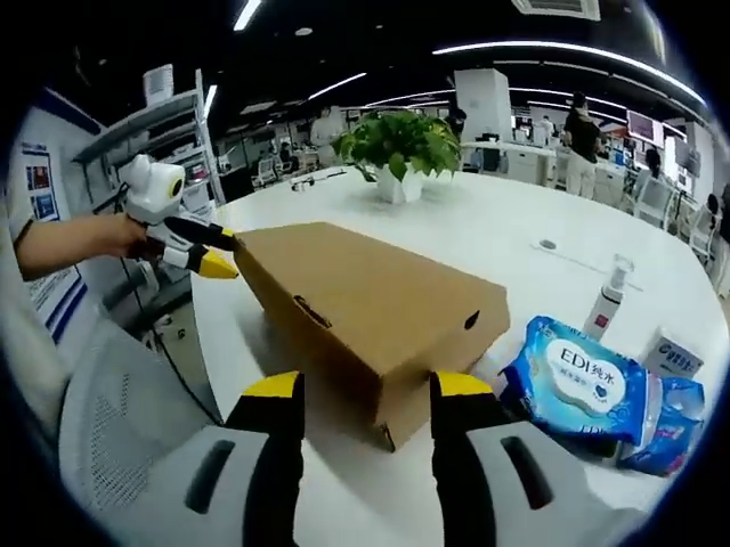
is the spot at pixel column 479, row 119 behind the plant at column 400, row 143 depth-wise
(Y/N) Y.
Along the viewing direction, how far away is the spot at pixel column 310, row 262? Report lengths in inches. About 7.9 in.
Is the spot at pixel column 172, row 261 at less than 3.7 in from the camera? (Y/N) N.
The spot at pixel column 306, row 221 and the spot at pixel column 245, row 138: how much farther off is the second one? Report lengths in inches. About 176.7 in.
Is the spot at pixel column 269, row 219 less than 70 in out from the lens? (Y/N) Y.
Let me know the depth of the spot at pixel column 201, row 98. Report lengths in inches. About 49.6 in.
